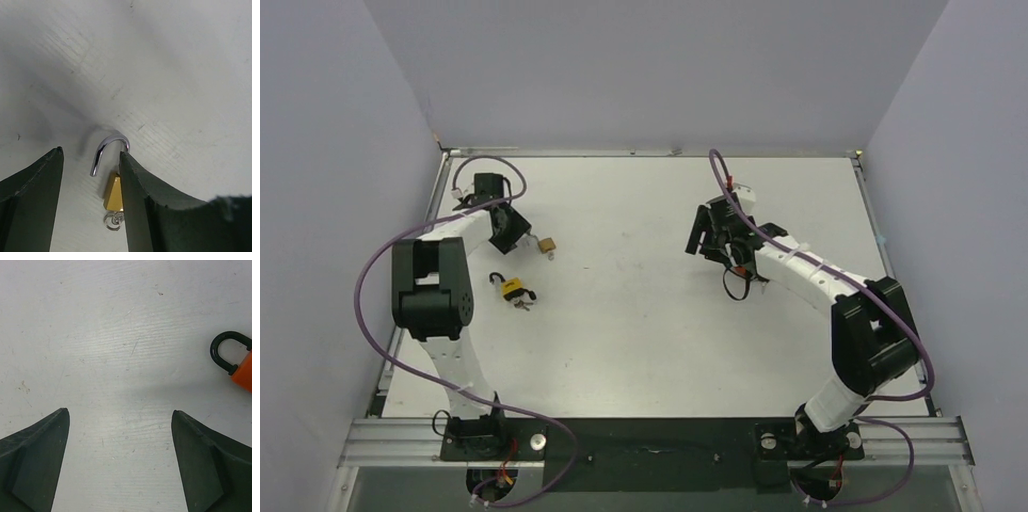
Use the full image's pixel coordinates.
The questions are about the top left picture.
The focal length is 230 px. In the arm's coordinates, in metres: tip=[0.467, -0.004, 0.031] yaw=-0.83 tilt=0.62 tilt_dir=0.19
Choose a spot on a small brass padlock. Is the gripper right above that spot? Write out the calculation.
Small brass padlock: pixel (113, 191)
Where the gripper would land: (82, 142)
Error right in the picture ≈ 0.023 m
Error up in the picture ≈ -0.044 m
Picture right, in the arm's axes = (cos(yaw), sin(yaw)) = (cos(-0.83), sin(-0.83)) = (0.675, -0.738)
Picture up, in the arm's axes = (-sin(yaw), cos(yaw)) = (0.738, 0.675)
Move = error right × picture right + error up × picture up = 0.023 × (0.675, -0.738) + (-0.044) × (0.738, 0.675) = (-0.017, -0.047) m
New position = tip + move = (0.467, -0.004) + (-0.017, -0.047) = (0.450, -0.051) m
Distance to move = √((-0.017)² + (-0.047)²) = 0.050 m
Lined up (within 0.02 m)? 0.050 ≥ 0.02, so no
